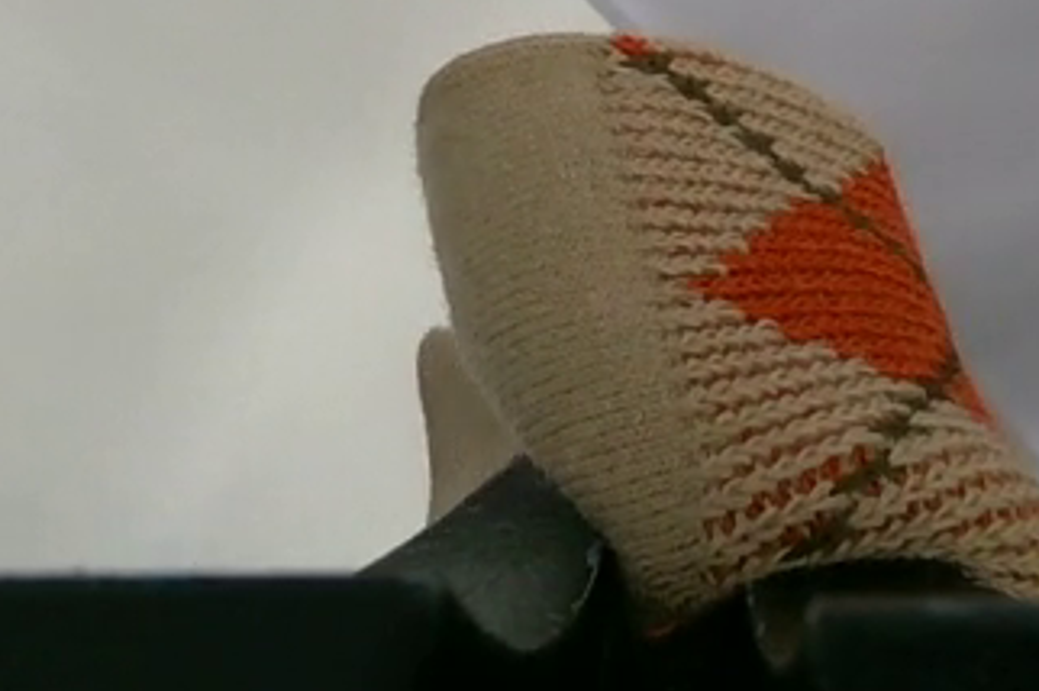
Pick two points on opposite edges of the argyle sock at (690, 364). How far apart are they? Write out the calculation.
Real size ~ 3.0 cm
Edges: (525, 448), (914, 252)
Size in pixels = sqrt((914 - 525)**2 + (448 - 252)**2) = 436 px
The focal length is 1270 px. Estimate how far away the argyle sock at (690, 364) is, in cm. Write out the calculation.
Depth = focal length * real size / size in pixels = 1270 * 3.0 / 436 = 8.7 cm
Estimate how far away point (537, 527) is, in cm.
8.9
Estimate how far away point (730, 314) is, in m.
0.083
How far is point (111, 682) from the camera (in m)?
0.033
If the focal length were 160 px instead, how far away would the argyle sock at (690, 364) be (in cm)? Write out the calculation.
Depth = focal length * real size / size in pixels = 160 * 3.0 / 436 = 1.1 cm
